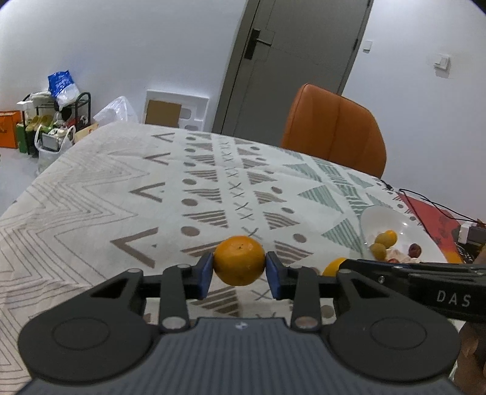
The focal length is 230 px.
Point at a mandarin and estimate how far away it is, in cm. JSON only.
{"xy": [239, 260], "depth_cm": 13.1}
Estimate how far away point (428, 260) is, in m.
0.266
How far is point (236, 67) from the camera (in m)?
1.345
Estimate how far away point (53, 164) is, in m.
0.239
